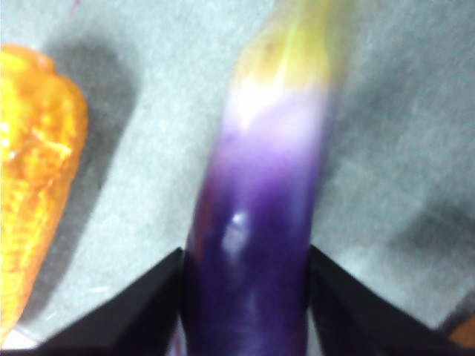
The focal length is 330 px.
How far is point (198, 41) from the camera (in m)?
0.12
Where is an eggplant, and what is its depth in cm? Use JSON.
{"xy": [252, 245], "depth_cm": 9.2}
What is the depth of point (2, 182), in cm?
10.3
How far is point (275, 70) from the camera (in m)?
0.10
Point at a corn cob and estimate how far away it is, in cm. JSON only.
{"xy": [30, 171], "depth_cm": 10.8}
